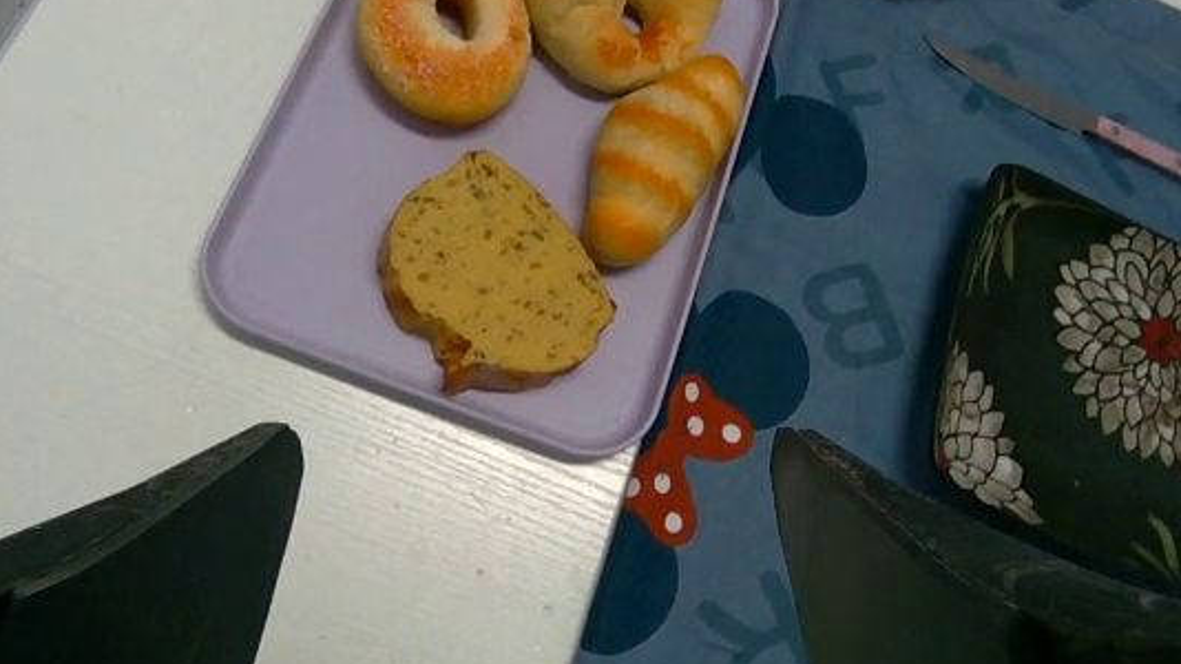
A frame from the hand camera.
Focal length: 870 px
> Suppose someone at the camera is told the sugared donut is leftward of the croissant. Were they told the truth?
Yes.
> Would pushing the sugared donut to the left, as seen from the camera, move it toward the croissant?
No.
